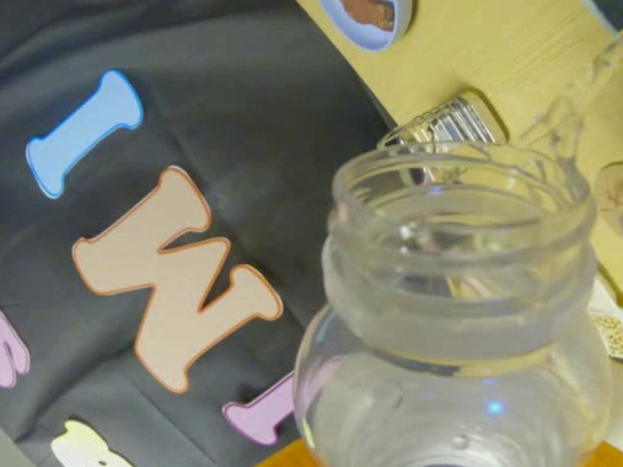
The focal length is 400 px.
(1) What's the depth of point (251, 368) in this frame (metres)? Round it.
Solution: 0.70 metres
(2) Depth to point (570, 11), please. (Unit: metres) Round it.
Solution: 0.20 metres
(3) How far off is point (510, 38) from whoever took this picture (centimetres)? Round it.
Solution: 27 centimetres
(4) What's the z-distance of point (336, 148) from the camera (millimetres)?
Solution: 700 millimetres
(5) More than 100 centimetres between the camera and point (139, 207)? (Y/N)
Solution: N
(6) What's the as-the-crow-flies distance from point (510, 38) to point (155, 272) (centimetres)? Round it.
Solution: 68 centimetres
